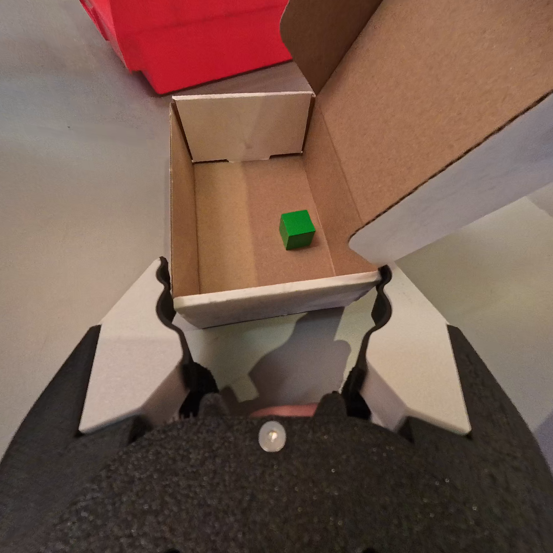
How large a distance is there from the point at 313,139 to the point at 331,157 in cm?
3.8

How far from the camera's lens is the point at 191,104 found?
165 mm

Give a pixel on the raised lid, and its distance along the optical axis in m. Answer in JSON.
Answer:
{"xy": [419, 119], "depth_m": 0.108}

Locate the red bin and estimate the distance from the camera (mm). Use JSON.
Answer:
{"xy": [197, 39], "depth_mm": 217}

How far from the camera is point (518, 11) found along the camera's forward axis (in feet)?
0.264

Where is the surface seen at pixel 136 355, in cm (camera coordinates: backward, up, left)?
(-7.2, -2.4, 4.3)

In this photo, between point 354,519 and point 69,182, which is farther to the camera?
point 69,182

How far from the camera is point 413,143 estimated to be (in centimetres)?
10.9

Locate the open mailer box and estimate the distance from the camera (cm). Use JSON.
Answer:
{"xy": [269, 302], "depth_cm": 12.3}

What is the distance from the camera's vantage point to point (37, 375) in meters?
0.136

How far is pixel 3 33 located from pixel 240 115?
329mm

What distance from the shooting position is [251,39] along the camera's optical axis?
24.2cm

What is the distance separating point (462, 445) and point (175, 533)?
60 mm

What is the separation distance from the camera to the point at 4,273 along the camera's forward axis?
0.516 feet

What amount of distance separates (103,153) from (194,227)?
4.71 inches

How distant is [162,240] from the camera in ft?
0.581

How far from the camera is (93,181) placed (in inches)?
7.60

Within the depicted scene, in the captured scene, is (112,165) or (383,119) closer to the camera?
(383,119)

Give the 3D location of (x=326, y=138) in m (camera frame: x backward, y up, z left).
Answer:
(-0.169, 0.101, -0.037)

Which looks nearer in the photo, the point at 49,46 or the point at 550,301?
the point at 550,301
